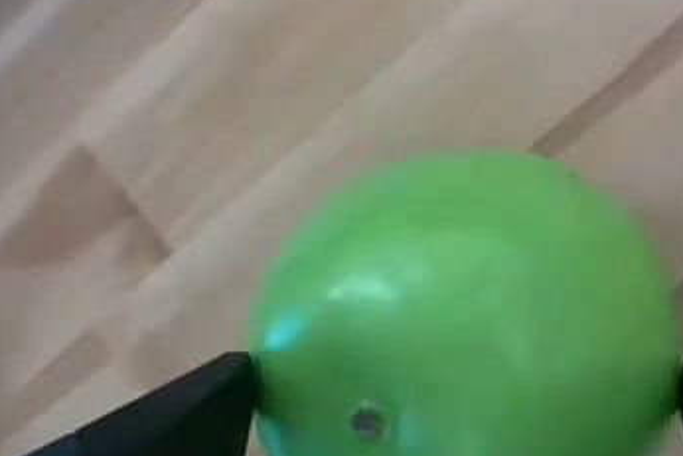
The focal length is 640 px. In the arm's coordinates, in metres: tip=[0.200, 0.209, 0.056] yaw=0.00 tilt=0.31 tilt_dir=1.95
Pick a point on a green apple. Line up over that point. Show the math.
Green apple: pixel (464, 354)
Going straight down, the gripper lands at: (471, 381)
Error right in the picture ≈ 0.000 m
Error up in the picture ≈ 0.007 m
Picture right, in the arm's axes = (cos(yaw), sin(yaw)) = (cos(0.00), sin(0.00)) = (1.000, 0.000)
Picture up, in the arm's axes = (-sin(yaw), cos(yaw)) = (0.000, 1.000)
Move = error right × picture right + error up × picture up = 0.000 × (1.000, 0.000) + 0.007 × (0.000, 1.000) = (0.000, 0.007) m
New position = tip + move = (0.200, 0.209) + (0.000, 0.007) = (0.200, 0.216) m
Distance to move = √(0.000² + 0.007²) = 0.007 m
Lined up before the move (within 0.02 m)? 0.007 < 0.02, so yes
